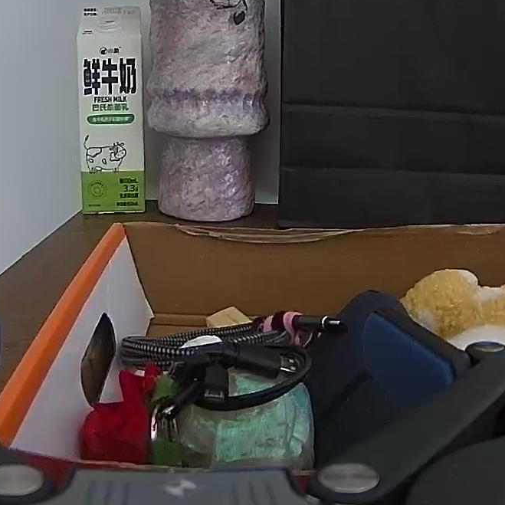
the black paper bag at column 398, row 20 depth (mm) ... 541
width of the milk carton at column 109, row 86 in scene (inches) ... 3
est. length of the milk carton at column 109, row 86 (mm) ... 231
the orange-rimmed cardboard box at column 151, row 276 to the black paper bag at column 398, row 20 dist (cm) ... 37
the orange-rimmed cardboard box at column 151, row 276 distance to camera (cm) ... 37
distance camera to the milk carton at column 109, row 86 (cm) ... 62
